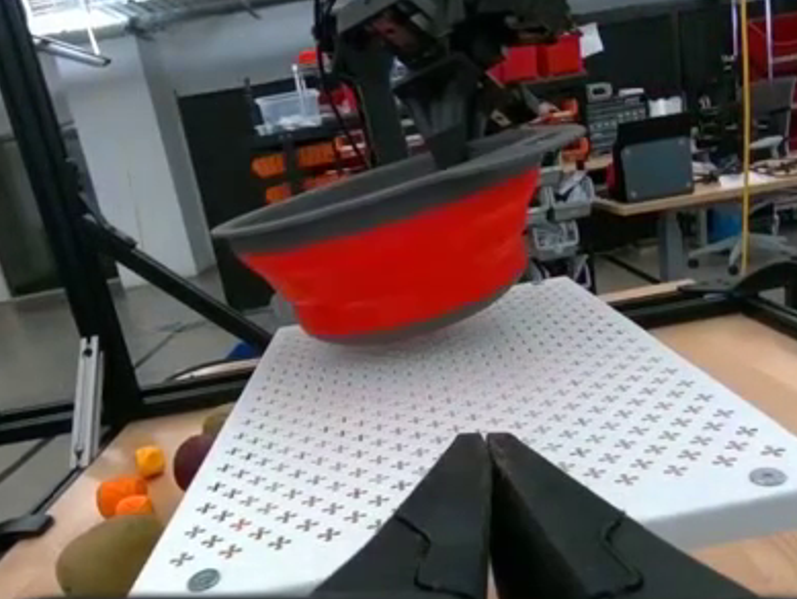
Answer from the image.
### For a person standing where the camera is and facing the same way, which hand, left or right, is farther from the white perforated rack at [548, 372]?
left

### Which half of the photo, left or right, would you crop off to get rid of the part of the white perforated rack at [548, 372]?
right

